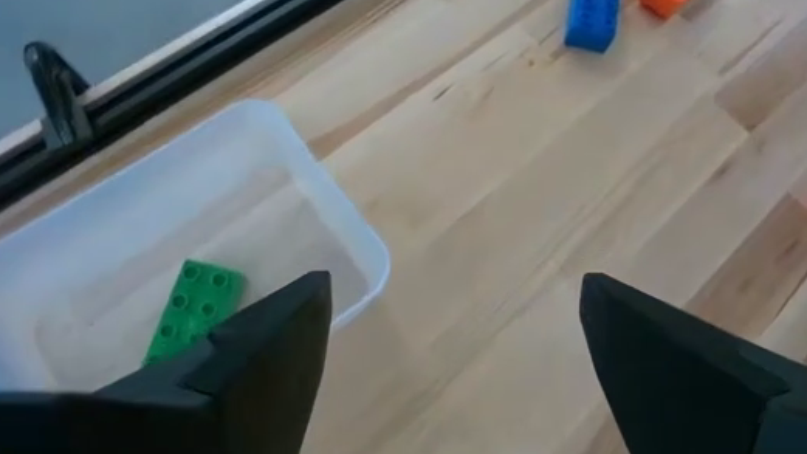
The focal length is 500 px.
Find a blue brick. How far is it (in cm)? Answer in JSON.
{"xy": [594, 6], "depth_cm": 36.2}
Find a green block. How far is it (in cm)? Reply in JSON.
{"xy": [208, 288], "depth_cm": 27.2}
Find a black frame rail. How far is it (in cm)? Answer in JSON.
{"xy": [84, 126], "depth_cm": 30.1}
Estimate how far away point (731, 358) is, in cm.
6.9
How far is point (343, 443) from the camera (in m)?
0.268
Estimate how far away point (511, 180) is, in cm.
33.0
